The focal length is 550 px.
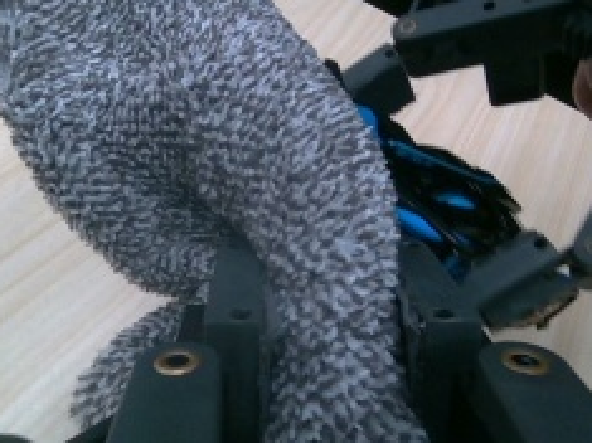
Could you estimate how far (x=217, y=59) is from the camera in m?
0.099

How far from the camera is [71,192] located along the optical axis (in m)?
0.109

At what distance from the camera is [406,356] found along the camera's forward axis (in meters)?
0.082

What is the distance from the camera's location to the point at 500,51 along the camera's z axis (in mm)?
171

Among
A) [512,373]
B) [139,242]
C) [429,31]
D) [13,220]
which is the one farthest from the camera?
[13,220]

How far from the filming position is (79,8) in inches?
4.24

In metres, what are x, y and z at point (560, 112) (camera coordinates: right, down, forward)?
(0.203, -0.084, 0.434)

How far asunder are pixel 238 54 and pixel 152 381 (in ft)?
0.197

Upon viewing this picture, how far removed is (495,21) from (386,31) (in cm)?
30.3

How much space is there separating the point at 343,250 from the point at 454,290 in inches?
0.71

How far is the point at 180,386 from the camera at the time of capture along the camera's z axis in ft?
0.220

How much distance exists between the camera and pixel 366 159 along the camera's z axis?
9.4cm

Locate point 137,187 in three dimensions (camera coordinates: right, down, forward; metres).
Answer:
(-0.033, -0.007, 0.113)

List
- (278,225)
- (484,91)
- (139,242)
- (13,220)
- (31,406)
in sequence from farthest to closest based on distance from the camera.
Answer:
(484,91)
(13,220)
(31,406)
(139,242)
(278,225)

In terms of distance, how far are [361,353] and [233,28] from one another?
64 mm

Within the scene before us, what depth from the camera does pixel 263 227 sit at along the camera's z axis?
9.6 cm

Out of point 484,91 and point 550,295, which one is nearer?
point 550,295

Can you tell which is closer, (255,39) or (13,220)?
(255,39)

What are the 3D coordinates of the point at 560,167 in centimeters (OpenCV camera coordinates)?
(18.1, -3.7, 38.5)

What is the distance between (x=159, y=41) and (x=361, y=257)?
2.21 inches

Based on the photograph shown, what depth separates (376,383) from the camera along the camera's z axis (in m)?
0.080

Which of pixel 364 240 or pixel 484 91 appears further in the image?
pixel 484 91

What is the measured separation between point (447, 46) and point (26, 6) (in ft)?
0.389
